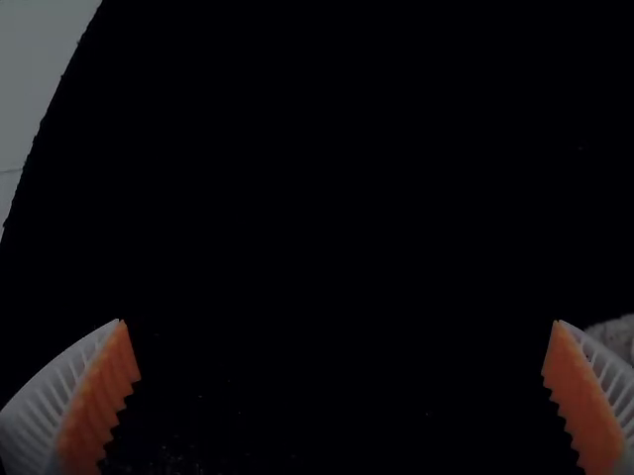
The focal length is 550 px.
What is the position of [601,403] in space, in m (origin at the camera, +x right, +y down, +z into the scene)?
(0.044, 0.027, 0.080)

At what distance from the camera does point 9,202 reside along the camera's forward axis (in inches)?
11.35

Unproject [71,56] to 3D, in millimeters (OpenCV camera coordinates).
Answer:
(-206, -143, 337)

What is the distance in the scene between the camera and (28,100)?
12.71 inches

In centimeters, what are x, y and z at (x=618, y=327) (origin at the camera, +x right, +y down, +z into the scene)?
(12.5, 3.7, 21.8)

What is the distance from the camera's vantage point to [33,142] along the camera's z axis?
0.992 feet

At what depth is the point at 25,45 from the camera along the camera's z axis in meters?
0.358

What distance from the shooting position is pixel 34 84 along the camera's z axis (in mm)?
330

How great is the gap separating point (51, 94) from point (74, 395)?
31.2 cm

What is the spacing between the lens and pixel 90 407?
0.093 meters

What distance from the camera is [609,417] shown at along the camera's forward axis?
7.6cm

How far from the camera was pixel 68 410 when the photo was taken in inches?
3.42

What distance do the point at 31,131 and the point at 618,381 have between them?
14.27 inches

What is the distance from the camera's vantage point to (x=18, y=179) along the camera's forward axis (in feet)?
0.981
